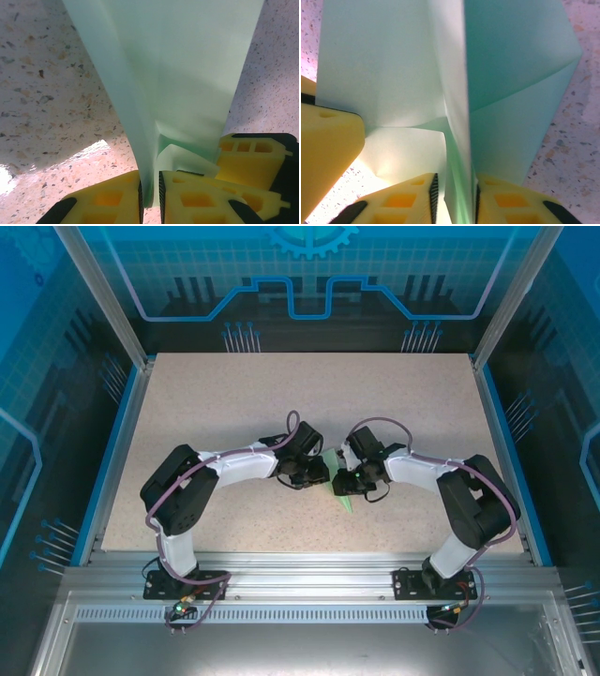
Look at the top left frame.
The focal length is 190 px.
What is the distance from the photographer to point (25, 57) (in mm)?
79

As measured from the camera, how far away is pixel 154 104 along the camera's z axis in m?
0.118

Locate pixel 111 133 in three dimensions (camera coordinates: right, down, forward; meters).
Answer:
(-0.023, 0.013, 0.111)

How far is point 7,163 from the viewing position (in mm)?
88

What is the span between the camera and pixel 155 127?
0.125 m

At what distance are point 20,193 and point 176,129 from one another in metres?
0.096

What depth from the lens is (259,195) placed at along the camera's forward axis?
89 millimetres

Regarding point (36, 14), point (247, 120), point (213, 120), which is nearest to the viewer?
point (36, 14)

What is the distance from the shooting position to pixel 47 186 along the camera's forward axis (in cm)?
10.1

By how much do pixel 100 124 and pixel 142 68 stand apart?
40 millimetres

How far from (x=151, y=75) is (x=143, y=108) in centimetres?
2.1

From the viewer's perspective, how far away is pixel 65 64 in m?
0.087

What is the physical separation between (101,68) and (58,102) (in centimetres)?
2.8

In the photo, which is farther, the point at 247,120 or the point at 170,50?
the point at 247,120

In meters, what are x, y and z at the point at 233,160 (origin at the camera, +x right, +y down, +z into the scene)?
(0.056, 0.032, 0.122)

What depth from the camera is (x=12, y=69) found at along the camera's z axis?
78 millimetres

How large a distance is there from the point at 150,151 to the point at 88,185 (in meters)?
0.044

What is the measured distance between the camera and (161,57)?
0.361 feet

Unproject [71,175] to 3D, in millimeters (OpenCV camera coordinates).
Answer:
(-45, 37, 106)

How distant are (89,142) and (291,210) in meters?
0.103

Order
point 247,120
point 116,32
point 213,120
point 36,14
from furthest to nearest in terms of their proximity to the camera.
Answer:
point 247,120
point 213,120
point 116,32
point 36,14

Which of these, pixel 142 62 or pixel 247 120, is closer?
pixel 142 62
